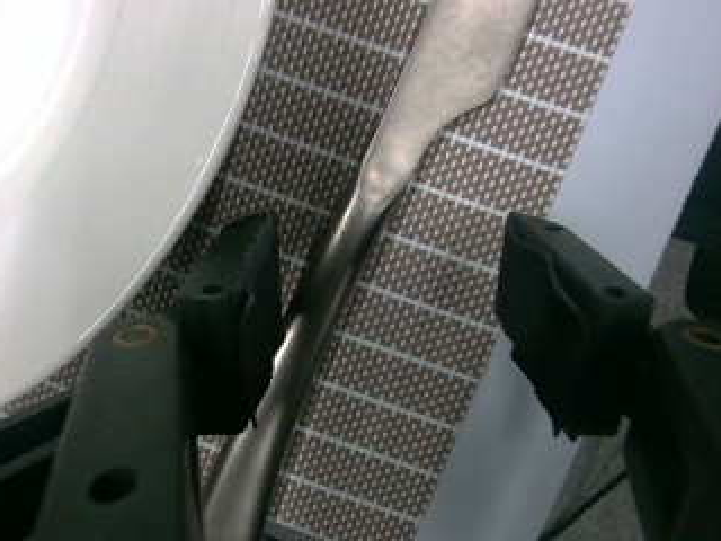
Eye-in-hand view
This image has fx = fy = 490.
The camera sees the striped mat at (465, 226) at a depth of 11.1 centimeters.
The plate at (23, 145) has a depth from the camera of 10.6 centimeters.
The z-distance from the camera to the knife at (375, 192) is 10.9 centimeters.
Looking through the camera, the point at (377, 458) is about 12.1 centimeters away.
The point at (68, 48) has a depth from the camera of 10.6 centimeters.
